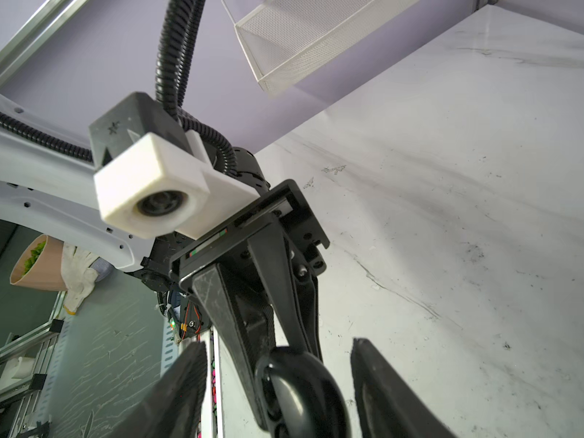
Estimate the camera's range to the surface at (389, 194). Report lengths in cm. Close to 41.2 cm.
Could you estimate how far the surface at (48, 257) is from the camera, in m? Depth: 0.610 m.
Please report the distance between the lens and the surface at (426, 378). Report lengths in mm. About 287 mm.
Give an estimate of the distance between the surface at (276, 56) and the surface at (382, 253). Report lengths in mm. roughly 403 mm
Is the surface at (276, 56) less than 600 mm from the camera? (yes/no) yes
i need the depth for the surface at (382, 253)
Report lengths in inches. Around 14.6 in.
